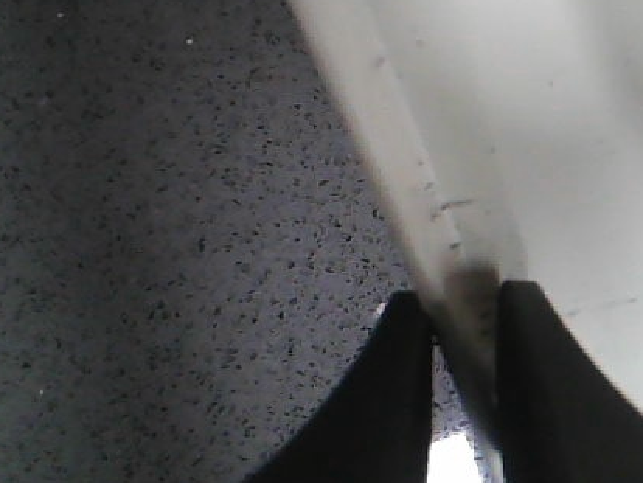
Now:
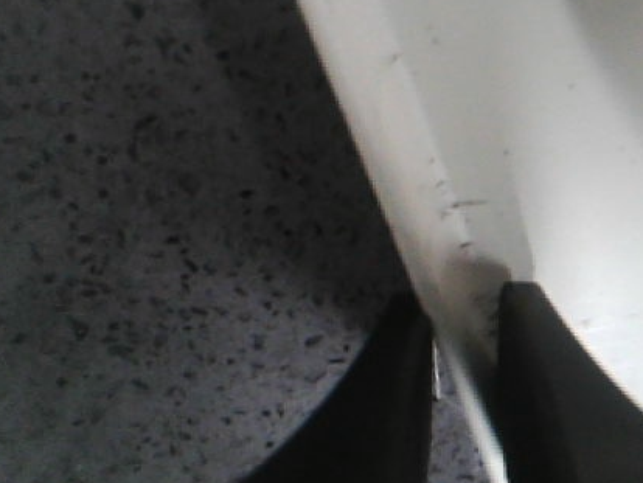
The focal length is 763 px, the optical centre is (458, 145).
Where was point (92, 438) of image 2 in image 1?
[206, 237]
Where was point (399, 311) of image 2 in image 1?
on the gripper
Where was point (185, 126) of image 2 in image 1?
[271, 76]
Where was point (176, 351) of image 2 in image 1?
[254, 190]
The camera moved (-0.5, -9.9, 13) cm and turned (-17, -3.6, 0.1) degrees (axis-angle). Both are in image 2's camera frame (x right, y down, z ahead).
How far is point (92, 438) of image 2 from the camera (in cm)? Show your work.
In image 1: (206, 237)
Lens distortion: small
Without the rotation = (206, 237) rotated by (17, 3.6, -0.1) degrees = (257, 9)
Shift in y = 9 - 438 = -429 px
Pixels from centre = 9 - 145 = -136 px
Depth = (focal length × move down - pixels from centre × move ahead) / shift = (763 × (-9.9) - (-136) × 13) / (-429) = (-7553.7 - (-1768)) / (-429) = -5785.7 / (-429) = 13.5 cm
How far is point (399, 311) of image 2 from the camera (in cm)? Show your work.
In image 1: it moves with the camera, so can't triangulate
Depth by eye ≈ 10.4 cm
